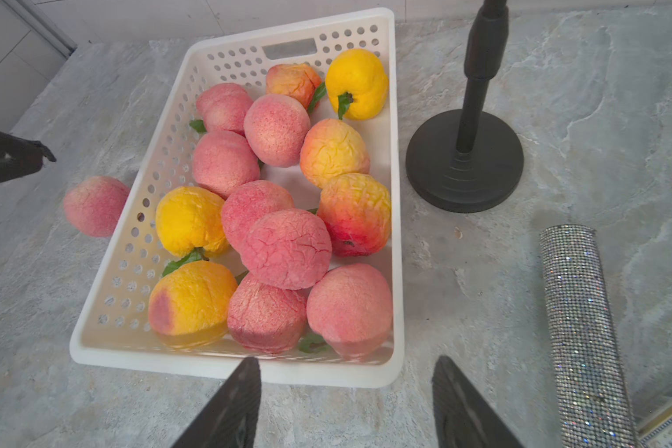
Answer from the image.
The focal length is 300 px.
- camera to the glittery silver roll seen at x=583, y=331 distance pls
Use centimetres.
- 20.1cm.
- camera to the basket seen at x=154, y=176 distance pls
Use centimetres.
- 30.9cm.
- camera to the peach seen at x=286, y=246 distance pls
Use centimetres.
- 20.6cm.
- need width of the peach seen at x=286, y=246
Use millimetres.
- Maybe 62mm.
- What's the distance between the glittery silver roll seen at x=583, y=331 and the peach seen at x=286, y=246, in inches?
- About 8.3in.
